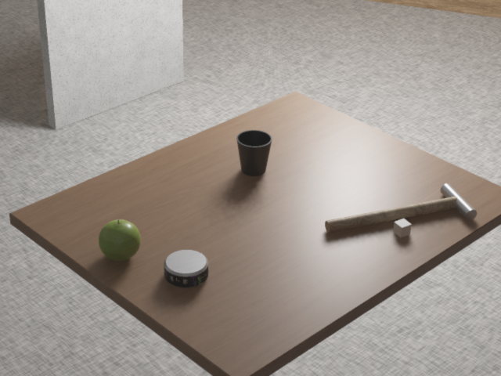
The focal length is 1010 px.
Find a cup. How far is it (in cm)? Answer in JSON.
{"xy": [254, 151], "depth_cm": 222.3}
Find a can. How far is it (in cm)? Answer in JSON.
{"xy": [185, 269], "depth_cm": 190.8}
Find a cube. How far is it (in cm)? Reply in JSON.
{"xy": [401, 228], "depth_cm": 206.1}
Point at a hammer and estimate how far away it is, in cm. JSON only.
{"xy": [406, 211], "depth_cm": 212.0}
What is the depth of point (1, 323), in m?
2.846
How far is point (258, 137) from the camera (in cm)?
228.5
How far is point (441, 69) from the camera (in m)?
4.345
